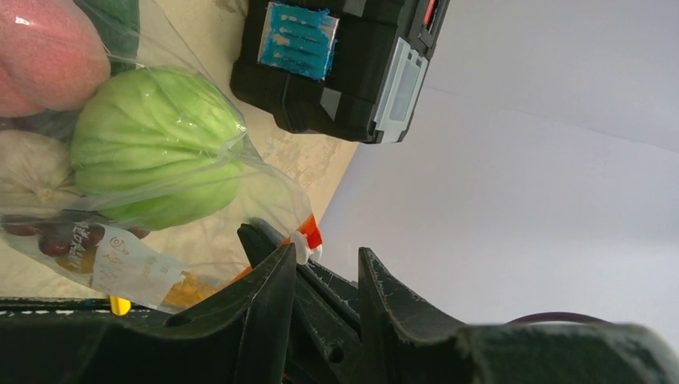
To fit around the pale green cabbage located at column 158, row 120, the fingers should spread 7.5 cm.
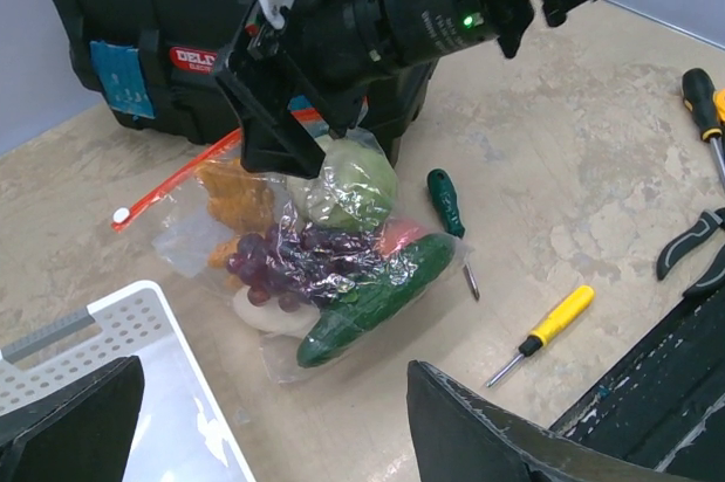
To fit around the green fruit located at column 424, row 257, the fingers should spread 3.7 cm.
